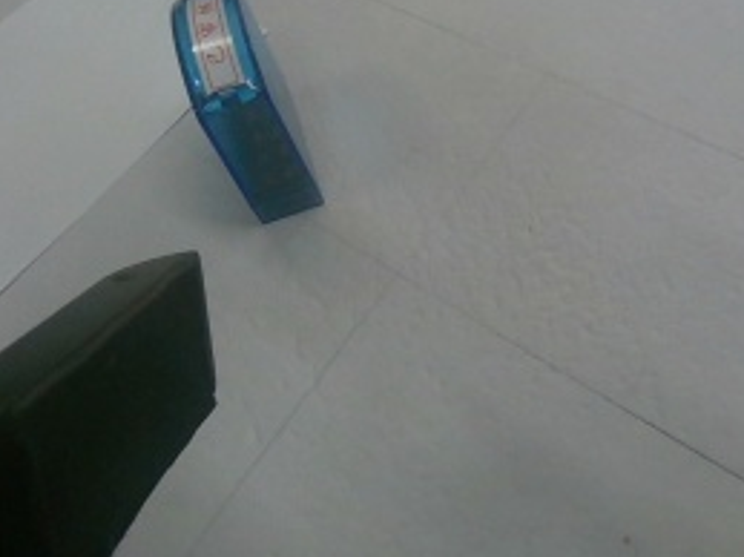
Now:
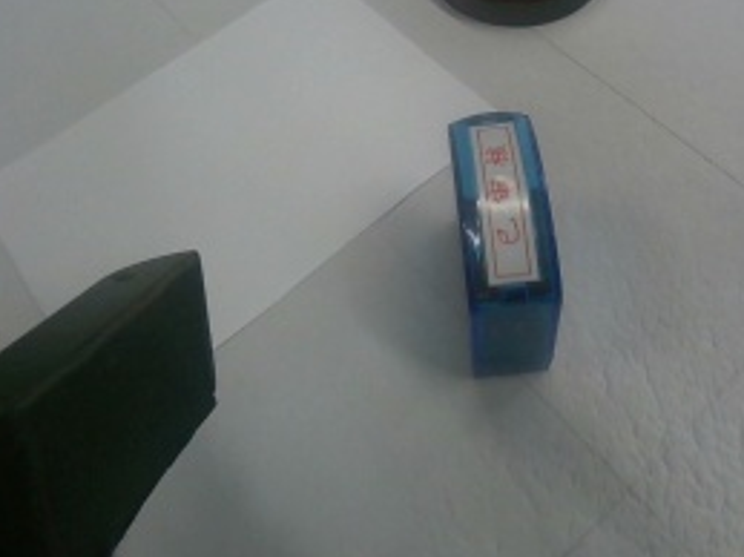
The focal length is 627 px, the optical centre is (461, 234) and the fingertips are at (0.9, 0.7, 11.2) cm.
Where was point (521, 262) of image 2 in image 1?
[229, 74]
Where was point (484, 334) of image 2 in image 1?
[231, 153]
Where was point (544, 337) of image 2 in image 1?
[294, 158]
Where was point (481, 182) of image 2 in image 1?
[193, 29]
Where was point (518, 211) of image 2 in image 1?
[223, 40]
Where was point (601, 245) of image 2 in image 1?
[357, 106]
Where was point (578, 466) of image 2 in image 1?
[355, 267]
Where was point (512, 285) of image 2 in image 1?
[225, 91]
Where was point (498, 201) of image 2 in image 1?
[206, 37]
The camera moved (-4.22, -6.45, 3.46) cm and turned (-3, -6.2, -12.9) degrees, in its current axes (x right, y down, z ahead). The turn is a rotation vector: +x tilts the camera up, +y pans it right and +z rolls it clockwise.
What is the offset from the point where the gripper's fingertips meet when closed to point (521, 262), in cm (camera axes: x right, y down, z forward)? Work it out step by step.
In image 1: (229, 74)
Lens distortion: small
Corrected for the turn = (229, 74) rotated by (3, 6.2, 12.9) degrees = (344, 4)
Disparity in y = 4 - 262 = -258 px
Pixels from centre = 4 - 234 = -230 px
Depth = (focal length · move down - pixels from centre · move ahead) / disparity = (627 · (-6.45) - (-230) · 3.46) / (-258) = (-4044.15 - (-795.8)) / (-258) = -3248.35 / (-258) = 12.6 cm
Right of the camera = (x - centre x) · depth / focal length = (521 - 461) · 12.6 / 627 = 1.2 cm
Down from the camera = (y - centre y) · depth / focal length = (262 - 234) · 12.6 / 627 = 0.6 cm
Offset = (right, down, depth) - fingertips = (1.2, 0.6, 12.6) - (0.9, 0.7, 11.2) = (0.3, -0.1, 1.4) cm
Between the fingers? maybe
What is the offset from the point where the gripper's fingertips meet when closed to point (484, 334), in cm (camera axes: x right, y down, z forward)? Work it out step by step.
In image 1: (231, 153)
Lens distortion: small
Corrected for the turn = (231, 153) rotated by (3, 6.2, 12.9) degrees = (330, 82)
Disparity in y = 82 - 334 = -252 px
Pixels from centre = 82 - 234 = -152 px
Depth = (focal length · move down - pixels from centre · move ahead) / disparity = (627 · (-6.45) - (-152) · 3.46) / (-252) = (-4044.15 - (-525.92)) / (-252) = -3518.23 / (-252) = 14.0 cm
Right of the camera = (x - centre x) · depth / focal length = (484 - 461) · 14.0 / 627 = 0.5 cm
Down from the camera = (y - centre y) · depth / focal length = (334 - 234) · 14.0 / 627 = 2.2 cm
Offset = (right, down, depth) - fingertips = (0.5, 2.2, 14.0) - (0.9, 0.7, 11.2) = (-0.4, 1.5, 2.8) cm
Between the fingers? no
